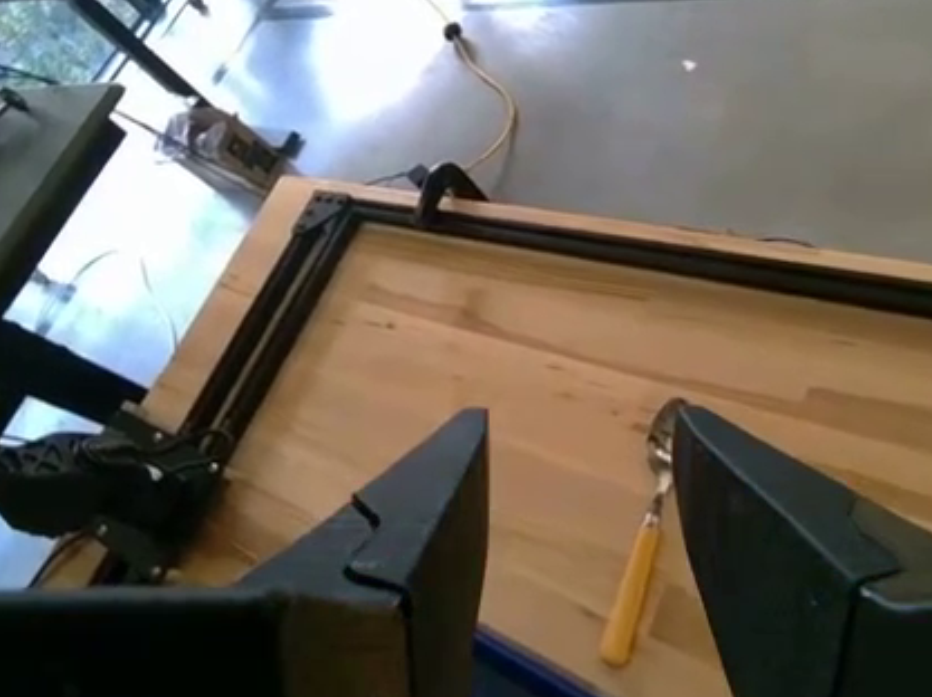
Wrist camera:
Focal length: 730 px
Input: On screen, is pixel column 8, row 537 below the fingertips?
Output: yes
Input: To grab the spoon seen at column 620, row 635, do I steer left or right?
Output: right
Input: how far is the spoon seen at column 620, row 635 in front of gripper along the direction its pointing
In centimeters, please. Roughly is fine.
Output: roughly 29 cm
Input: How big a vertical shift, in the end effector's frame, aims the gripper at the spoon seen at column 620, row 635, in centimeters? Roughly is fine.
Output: down: 33 cm
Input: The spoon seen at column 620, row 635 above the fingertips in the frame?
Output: no
